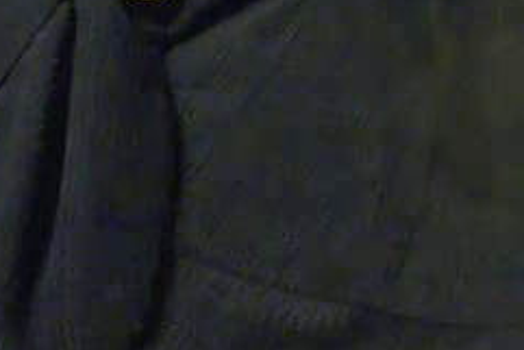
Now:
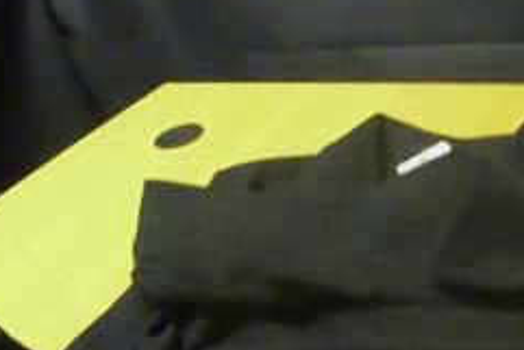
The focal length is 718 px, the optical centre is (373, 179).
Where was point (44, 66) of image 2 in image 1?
out of view
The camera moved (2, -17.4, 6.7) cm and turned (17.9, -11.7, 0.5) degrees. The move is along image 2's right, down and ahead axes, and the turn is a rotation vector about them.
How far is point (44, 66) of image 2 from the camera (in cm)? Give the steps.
In image 1: out of view, so can't triangulate
Estimated depth: about 100.0 cm
